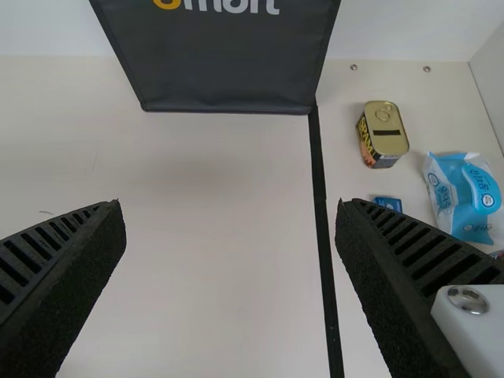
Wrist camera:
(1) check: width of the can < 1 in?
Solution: Nope
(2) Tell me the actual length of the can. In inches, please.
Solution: 4.4
